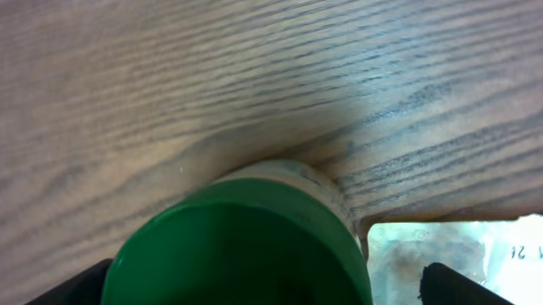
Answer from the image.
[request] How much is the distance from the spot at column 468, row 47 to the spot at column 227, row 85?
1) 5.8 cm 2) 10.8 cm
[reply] 2
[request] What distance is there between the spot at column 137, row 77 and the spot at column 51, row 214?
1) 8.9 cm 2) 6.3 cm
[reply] 1
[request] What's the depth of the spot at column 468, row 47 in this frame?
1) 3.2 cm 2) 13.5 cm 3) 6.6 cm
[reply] 2
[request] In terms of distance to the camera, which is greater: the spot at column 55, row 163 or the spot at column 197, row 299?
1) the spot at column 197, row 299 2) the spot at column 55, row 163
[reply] 2
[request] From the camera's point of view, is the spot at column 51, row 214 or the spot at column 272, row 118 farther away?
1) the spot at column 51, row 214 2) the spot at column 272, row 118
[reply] 1
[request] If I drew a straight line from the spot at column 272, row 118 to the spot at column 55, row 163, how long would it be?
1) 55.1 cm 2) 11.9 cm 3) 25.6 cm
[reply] 2
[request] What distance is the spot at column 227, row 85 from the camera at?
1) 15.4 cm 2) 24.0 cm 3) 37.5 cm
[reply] 1
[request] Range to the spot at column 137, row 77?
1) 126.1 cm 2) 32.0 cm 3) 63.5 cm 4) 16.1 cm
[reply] 4
